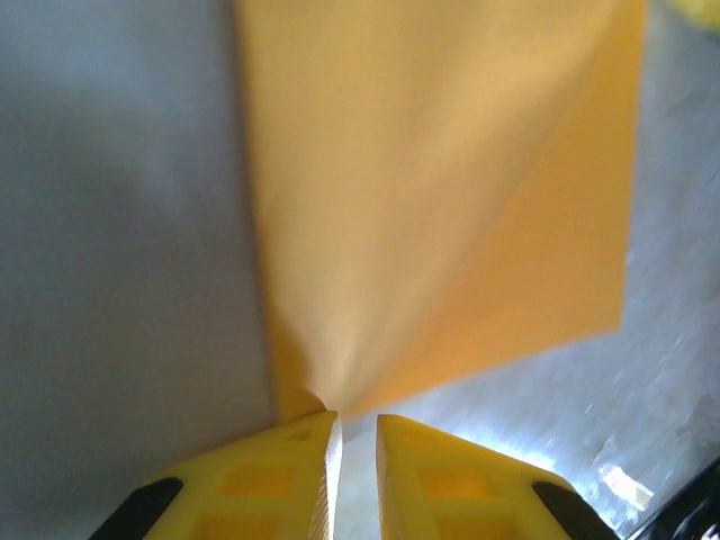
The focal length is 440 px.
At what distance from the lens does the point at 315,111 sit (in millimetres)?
67

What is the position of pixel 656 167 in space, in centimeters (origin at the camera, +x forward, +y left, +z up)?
(13.0, -9.0, 3.2)

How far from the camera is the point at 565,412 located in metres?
0.154

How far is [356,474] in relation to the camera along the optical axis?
0.336 ft

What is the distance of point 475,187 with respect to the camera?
0.092 metres

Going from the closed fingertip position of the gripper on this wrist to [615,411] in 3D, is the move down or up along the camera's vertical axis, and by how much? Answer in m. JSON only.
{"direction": "down", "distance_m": 0.022}

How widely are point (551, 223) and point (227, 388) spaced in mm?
86

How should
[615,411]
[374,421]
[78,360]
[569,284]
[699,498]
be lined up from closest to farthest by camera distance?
[78,360]
[374,421]
[569,284]
[615,411]
[699,498]

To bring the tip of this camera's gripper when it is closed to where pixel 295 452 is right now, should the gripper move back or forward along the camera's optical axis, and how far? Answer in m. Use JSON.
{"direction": "back", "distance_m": 0.022}

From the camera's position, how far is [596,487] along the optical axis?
0.201m

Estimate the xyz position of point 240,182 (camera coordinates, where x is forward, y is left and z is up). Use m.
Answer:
(0.065, 0.016, 0.013)

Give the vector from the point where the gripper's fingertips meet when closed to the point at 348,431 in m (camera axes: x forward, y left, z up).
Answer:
(0.002, 0.002, 0.000)

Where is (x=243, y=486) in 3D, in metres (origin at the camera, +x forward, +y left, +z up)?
(0.070, 0.017, -0.034)

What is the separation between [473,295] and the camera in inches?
4.08

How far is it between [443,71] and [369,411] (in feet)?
0.230

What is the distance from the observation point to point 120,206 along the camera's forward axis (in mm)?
57

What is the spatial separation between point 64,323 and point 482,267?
81mm

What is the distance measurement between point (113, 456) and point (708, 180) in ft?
0.629

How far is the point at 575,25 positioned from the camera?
0.091m

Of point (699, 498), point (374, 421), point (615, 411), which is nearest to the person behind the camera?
point (374, 421)

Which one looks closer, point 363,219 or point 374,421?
point 363,219

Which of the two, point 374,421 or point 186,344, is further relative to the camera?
point 374,421

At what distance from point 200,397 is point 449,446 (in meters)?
0.042

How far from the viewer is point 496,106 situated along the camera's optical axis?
0.286 ft

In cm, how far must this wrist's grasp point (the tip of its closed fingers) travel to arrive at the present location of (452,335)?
3.2

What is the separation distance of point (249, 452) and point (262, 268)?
0.100 feet

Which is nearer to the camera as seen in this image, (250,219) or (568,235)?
(250,219)
